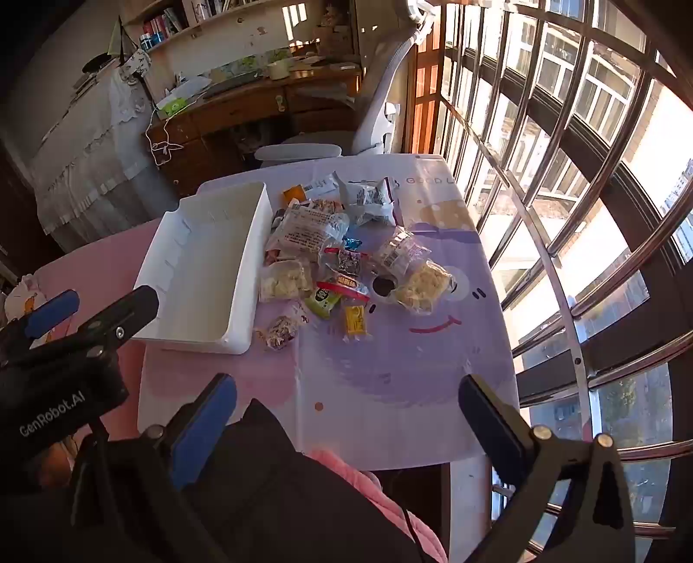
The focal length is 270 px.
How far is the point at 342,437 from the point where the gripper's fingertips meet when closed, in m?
0.255

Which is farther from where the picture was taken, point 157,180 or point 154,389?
point 157,180

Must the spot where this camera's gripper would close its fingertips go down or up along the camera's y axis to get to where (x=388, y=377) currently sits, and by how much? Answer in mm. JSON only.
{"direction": "down", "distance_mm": 76}

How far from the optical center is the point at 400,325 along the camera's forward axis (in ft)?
1.298

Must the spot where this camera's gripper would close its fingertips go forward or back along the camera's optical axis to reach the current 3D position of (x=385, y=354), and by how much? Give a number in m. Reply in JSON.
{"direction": "forward", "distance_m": 0.249}

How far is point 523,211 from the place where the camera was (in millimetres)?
415

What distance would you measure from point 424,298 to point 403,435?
200mm

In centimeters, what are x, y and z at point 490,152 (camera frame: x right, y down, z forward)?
(33.7, -34.6, 49.1)

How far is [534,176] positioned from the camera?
0.357 m

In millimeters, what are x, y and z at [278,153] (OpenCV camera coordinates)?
(-183, -384, 612)

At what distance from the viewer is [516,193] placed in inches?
16.89

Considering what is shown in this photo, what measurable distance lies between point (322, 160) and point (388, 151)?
0.342 metres

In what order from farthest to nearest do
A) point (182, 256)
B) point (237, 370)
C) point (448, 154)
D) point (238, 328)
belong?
point (448, 154) > point (182, 256) > point (237, 370) > point (238, 328)

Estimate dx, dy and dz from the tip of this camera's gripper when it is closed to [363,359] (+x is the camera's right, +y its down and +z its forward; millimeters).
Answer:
(22, 52, 249)

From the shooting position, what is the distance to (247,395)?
0.367m

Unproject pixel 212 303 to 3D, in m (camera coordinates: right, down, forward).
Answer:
(-0.249, 0.009, 0.444)

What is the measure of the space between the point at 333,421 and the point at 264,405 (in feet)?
0.349

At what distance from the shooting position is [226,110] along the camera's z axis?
92.8 cm

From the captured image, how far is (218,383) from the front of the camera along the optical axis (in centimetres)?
9.5

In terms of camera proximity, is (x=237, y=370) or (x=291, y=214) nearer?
(x=237, y=370)

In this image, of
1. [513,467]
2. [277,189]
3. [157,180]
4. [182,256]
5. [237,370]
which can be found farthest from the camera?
[157,180]

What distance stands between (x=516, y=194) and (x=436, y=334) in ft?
1.116

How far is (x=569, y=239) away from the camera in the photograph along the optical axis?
1.012 feet

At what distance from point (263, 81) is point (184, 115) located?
1.406 feet

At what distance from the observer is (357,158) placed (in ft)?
1.949

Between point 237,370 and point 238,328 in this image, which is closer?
point 238,328

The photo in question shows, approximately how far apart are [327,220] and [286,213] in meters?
0.088
